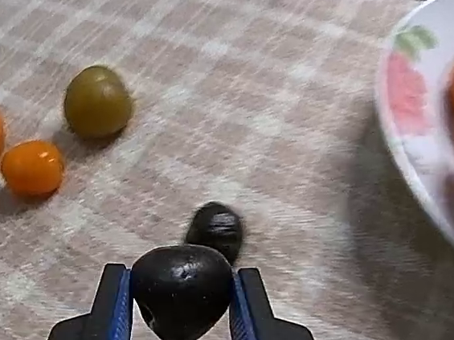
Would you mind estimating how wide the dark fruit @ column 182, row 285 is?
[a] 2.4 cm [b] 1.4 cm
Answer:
a
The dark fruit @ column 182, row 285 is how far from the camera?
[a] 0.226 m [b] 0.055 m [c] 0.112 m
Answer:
c
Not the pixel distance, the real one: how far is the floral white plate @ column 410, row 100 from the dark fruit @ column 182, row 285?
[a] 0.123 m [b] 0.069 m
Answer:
a
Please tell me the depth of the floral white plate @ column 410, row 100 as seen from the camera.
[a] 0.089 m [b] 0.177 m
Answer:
b
